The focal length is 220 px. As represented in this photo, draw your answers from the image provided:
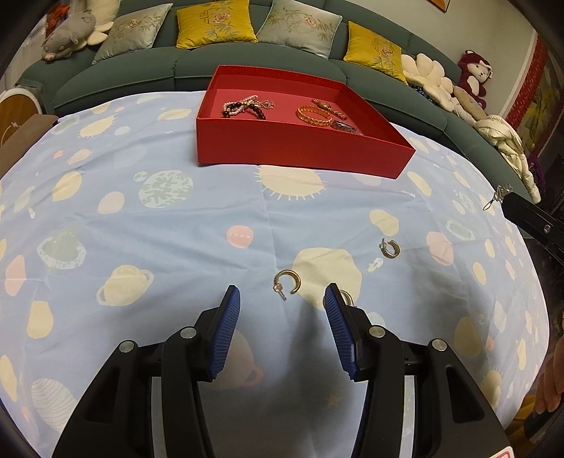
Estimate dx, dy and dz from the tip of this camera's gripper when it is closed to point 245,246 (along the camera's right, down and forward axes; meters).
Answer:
(-0.026, -0.028, 0.023)

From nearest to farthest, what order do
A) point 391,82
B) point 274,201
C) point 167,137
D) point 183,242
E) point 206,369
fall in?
1. point 206,369
2. point 183,242
3. point 274,201
4. point 167,137
5. point 391,82

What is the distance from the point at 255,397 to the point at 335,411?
5.0cm

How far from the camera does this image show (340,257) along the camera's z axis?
0.164 metres

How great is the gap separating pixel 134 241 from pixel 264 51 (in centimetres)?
96.0

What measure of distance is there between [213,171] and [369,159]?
0.538 feet

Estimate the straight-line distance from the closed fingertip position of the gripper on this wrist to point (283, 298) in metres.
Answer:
0.009

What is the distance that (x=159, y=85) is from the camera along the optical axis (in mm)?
602

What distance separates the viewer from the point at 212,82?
0.730 feet

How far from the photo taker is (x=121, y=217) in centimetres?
14.4

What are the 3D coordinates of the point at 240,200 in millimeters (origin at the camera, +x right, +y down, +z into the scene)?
(-35, -30, 176)

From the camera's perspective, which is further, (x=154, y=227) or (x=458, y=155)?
(x=458, y=155)

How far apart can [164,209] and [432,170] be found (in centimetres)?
39.9

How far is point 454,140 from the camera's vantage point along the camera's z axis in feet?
2.730

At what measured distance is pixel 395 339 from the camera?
7.0 centimetres

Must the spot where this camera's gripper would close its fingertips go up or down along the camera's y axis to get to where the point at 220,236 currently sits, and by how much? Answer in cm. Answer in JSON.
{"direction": "up", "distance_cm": 3.5}

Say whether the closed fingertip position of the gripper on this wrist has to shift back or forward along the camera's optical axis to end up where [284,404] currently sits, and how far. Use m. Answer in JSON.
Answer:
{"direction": "back", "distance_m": 0.033}

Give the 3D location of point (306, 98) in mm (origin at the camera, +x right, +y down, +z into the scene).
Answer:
(45, -264, 354)

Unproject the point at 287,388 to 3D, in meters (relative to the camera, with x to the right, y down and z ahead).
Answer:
(0.002, 0.088, 0.104)

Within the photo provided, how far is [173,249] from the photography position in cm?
14.0

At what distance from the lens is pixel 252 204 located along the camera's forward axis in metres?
0.177

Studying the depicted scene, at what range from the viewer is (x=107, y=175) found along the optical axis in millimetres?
165

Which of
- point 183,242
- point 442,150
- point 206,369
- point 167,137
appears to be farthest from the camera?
point 442,150

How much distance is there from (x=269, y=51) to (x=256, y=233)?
0.969 meters

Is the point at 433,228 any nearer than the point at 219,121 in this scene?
No

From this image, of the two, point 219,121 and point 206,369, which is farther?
point 219,121

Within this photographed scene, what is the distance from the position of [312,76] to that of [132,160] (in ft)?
1.096
